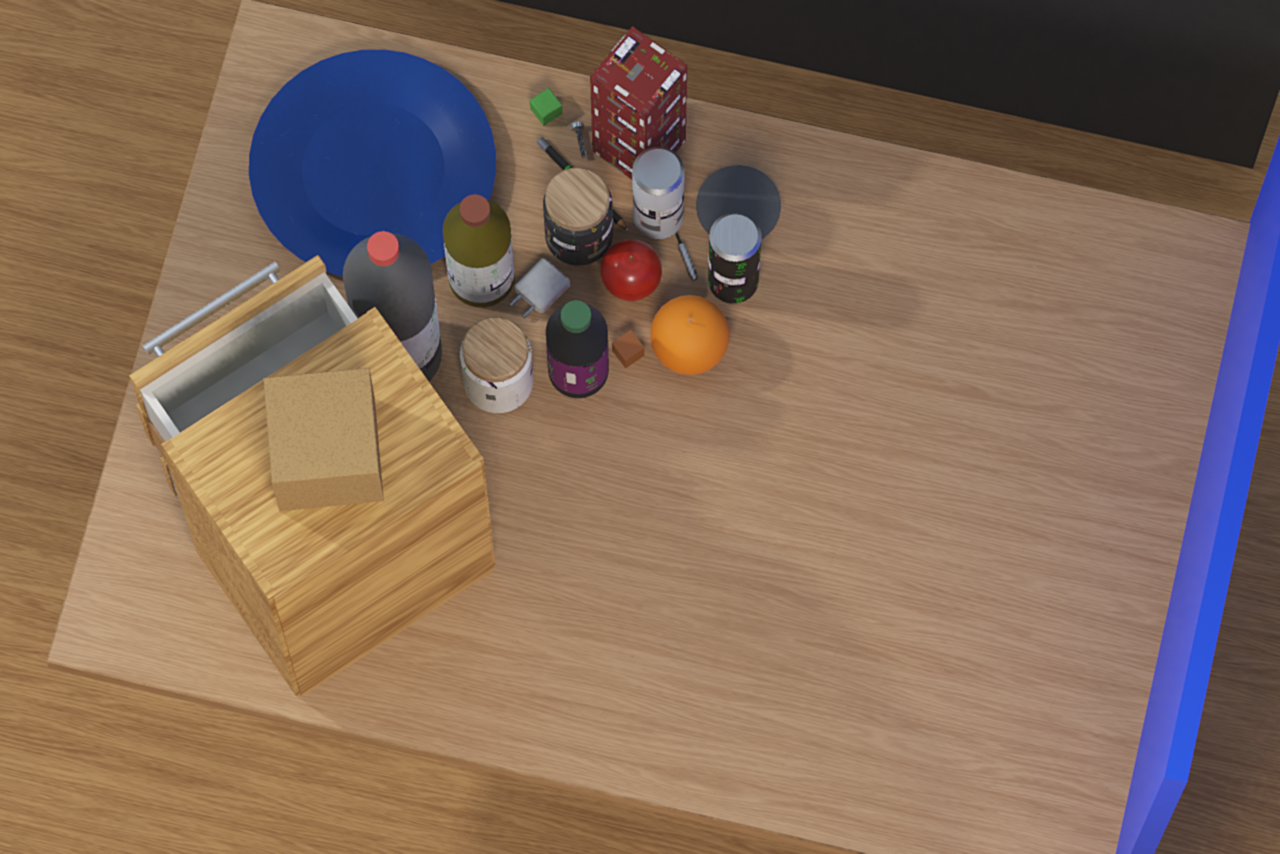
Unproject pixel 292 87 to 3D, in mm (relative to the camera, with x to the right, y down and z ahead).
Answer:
(-367, -358, 4743)

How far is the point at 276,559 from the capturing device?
423.2 cm

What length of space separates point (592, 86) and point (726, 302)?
28.0 centimetres

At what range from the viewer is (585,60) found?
5474 mm

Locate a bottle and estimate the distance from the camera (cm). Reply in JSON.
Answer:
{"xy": [397, 293], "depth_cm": 441.6}

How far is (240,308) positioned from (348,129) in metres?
0.471

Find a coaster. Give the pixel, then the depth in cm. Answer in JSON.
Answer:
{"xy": [739, 197], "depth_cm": 471.8}

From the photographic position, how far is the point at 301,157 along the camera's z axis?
15.529 feet

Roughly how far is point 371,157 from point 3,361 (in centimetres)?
80.6

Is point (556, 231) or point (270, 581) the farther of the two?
point (556, 231)

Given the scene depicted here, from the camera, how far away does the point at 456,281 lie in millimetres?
4637

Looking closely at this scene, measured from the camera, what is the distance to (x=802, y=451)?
463.3 cm

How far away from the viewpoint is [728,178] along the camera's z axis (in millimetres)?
4725

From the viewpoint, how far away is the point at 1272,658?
5230 mm

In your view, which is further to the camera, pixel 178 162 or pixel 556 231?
pixel 178 162

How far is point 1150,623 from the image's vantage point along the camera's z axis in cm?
457.3

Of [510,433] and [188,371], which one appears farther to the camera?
[510,433]

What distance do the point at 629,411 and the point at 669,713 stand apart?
325 millimetres

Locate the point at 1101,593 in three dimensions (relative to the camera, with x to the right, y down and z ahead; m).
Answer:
(0.470, 0.170, 4.583)
